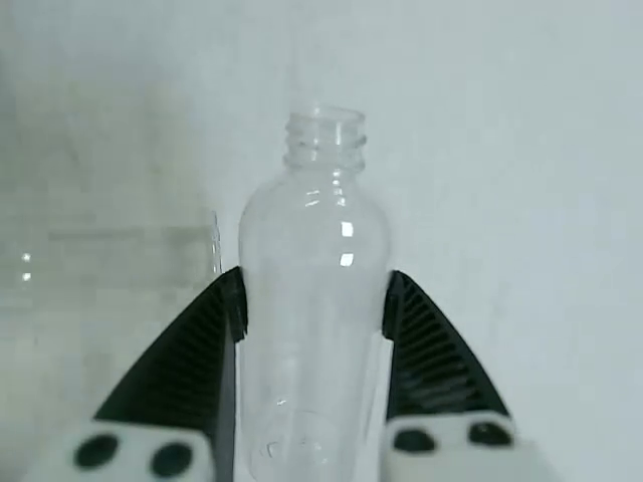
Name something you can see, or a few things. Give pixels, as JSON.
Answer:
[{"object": "bottle", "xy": [314, 242]}]

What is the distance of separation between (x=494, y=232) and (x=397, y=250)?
61mm

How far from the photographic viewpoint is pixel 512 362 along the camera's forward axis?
10.53 inches

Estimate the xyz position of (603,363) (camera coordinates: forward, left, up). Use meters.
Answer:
(0.282, -0.169, -0.076)

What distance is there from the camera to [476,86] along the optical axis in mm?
264

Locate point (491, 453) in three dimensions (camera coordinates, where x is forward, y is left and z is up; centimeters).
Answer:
(7.1, -2.5, -3.3)

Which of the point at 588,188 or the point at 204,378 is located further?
the point at 588,188

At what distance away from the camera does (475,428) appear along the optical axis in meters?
0.076

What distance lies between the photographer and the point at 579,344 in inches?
10.95

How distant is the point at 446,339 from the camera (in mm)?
105

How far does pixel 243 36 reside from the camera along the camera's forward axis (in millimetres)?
233

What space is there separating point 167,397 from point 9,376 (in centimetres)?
17.4

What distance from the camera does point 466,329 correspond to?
260 millimetres

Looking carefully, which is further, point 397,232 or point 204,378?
point 397,232

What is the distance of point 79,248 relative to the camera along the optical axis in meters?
0.213

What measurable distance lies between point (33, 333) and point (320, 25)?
20.9cm

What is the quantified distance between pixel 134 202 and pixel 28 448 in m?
0.125
